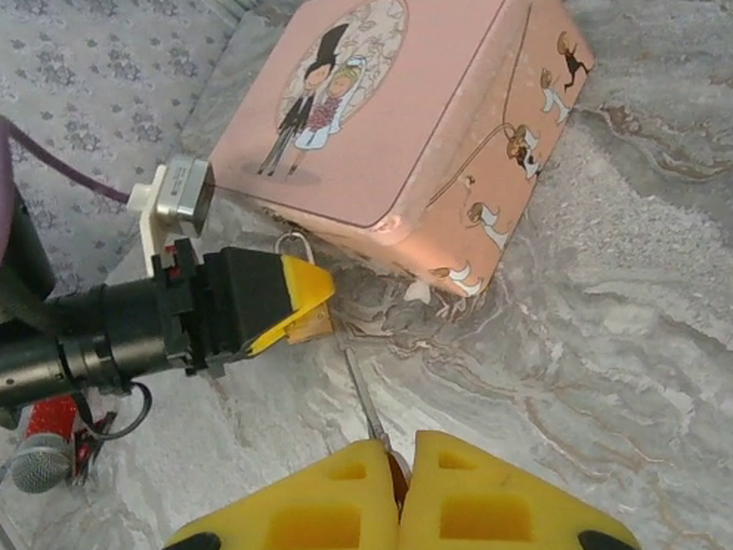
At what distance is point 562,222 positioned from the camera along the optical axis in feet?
1.011

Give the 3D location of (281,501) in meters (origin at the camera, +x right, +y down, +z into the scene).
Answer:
(-0.010, 0.028, 0.073)

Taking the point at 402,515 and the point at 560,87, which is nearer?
the point at 402,515

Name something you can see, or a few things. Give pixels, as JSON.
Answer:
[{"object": "key", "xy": [365, 407]}]

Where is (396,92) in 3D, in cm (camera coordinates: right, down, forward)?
(1.7, -10.0, 31.3)

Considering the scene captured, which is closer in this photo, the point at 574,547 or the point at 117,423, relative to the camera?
the point at 574,547

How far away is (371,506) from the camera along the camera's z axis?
71 mm

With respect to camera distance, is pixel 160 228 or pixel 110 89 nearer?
pixel 160 228

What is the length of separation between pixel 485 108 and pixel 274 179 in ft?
0.463

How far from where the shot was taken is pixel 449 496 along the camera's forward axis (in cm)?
7.2

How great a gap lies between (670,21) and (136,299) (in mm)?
341

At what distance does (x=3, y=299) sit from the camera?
27.9 centimetres

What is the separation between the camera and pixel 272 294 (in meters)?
0.335

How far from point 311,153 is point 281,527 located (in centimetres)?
29.5

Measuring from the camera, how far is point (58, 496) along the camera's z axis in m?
0.569

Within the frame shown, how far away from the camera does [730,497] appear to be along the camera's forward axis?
8.15 inches

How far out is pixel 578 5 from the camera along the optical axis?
37.2 cm

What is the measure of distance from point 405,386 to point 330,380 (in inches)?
2.56
